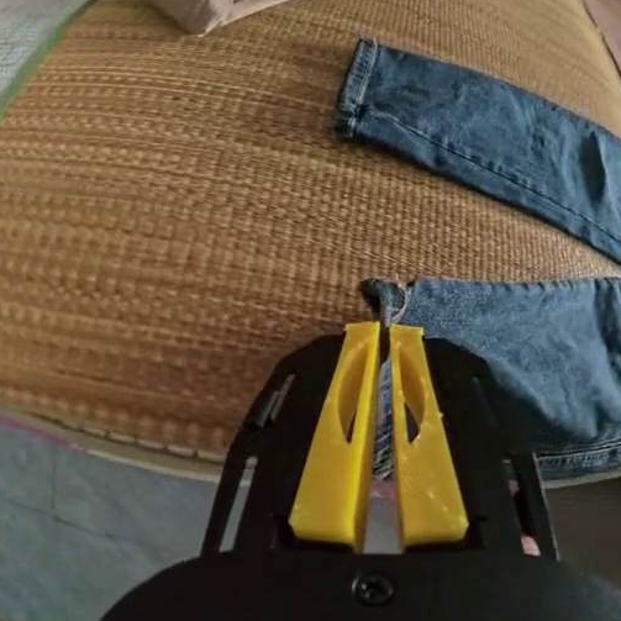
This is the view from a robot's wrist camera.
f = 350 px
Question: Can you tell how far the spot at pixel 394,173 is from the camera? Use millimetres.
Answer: approx. 350 millimetres

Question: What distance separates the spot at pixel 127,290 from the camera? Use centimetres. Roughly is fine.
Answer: approx. 28 centimetres

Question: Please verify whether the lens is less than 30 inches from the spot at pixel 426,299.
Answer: yes

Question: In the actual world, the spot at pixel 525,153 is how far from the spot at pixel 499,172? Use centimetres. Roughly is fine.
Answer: approx. 8 centimetres

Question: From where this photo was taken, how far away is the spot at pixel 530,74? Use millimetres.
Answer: approx. 440 millimetres

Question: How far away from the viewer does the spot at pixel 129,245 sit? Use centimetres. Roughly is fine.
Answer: approx. 29 centimetres

